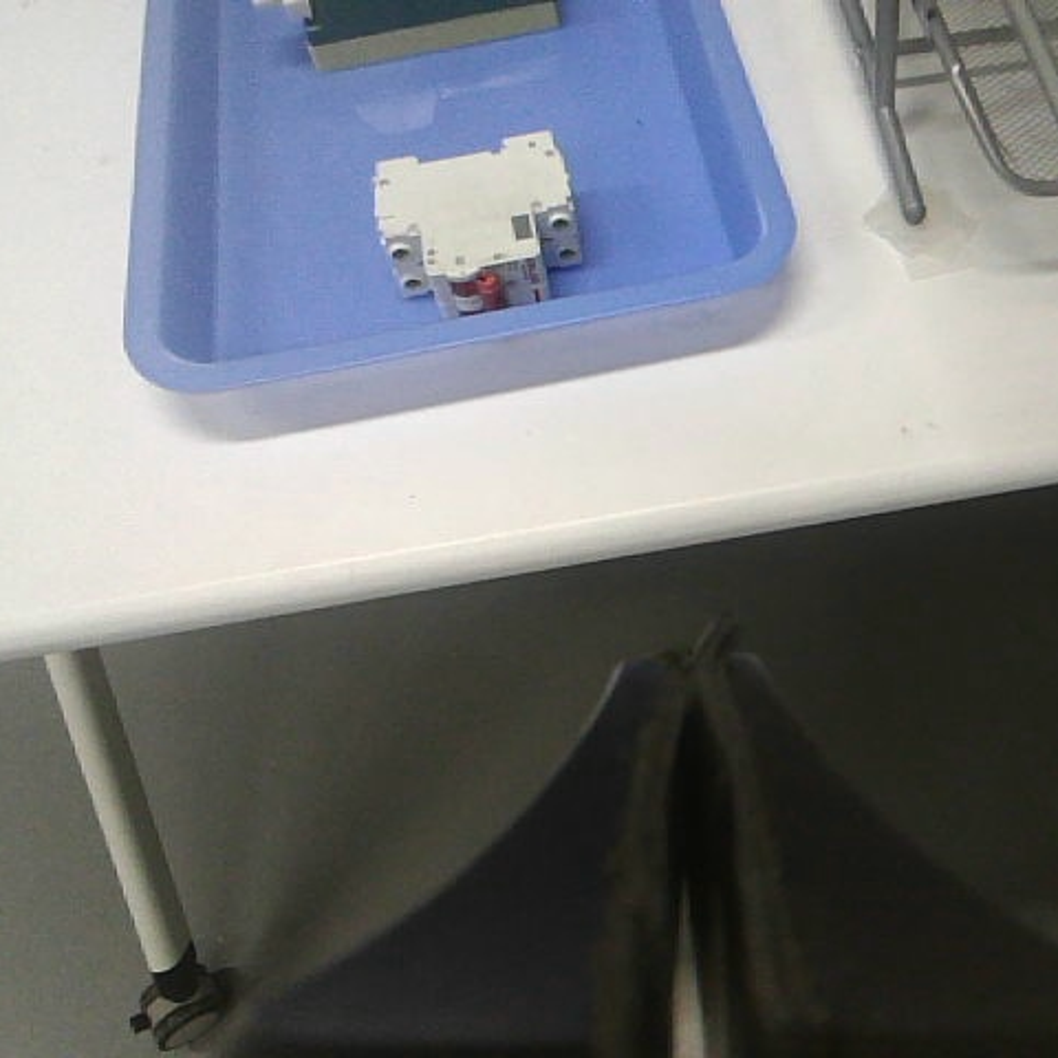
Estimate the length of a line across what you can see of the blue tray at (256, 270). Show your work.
Actual span: about 26.5 cm
Edges: (135, 196), (785, 196)
Span in pixels = 785 - 135 = 650 px
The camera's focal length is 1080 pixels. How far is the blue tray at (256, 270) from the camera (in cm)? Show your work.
Depth = focal length * actual span / span in pixels = 1080 * 26.5 / 650 = 44.0 cm
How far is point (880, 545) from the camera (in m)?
1.185
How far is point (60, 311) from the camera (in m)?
0.456
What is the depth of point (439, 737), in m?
1.146
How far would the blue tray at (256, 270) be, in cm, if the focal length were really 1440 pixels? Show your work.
Depth = focal length * actual span / span in pixels = 1440 * 26.5 / 650 = 58.7 cm
